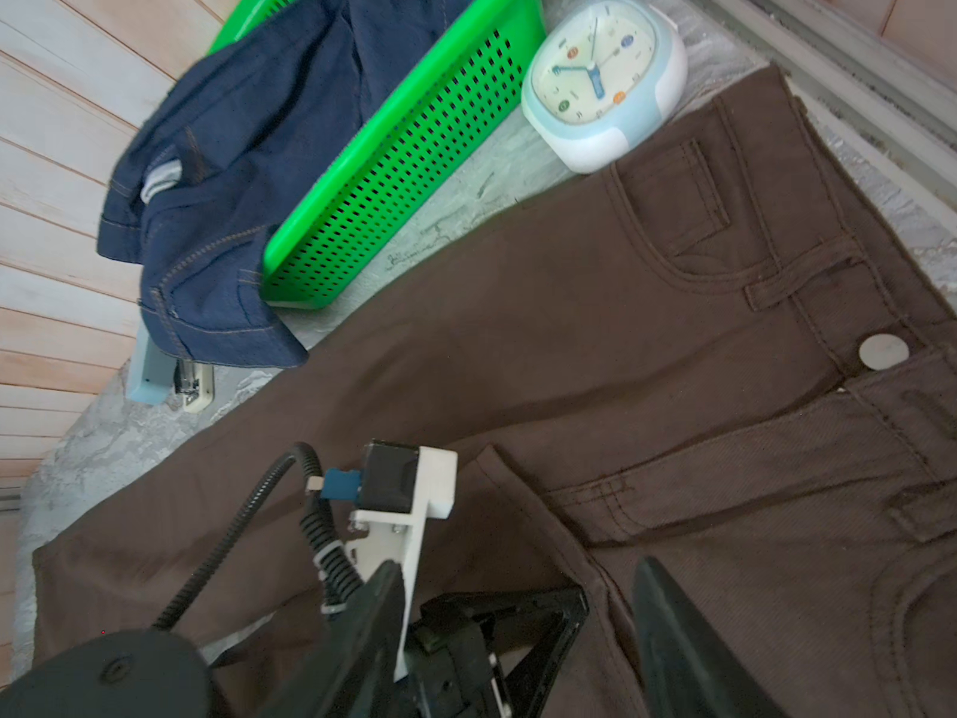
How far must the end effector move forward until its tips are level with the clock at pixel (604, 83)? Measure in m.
0.241 metres

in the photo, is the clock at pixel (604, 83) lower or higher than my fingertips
Higher

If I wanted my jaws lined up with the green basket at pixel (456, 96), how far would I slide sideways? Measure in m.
0.036 metres left

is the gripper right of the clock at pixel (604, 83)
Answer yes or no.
No

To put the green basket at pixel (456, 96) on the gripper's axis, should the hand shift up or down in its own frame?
Up

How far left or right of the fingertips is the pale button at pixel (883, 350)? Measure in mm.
169 millimetres right

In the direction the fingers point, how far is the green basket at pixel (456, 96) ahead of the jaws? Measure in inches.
10.0 inches

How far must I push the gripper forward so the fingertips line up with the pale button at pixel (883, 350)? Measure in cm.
9.9 centimetres

